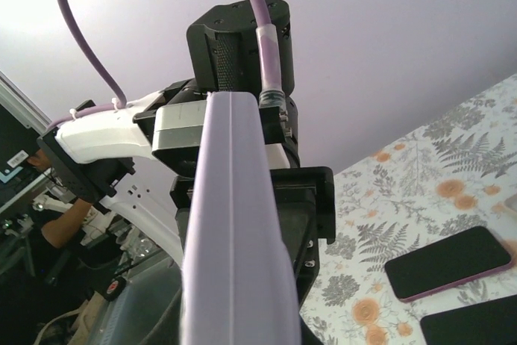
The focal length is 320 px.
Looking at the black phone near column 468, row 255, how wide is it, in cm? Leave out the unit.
6.7

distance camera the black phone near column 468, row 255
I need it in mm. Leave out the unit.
423

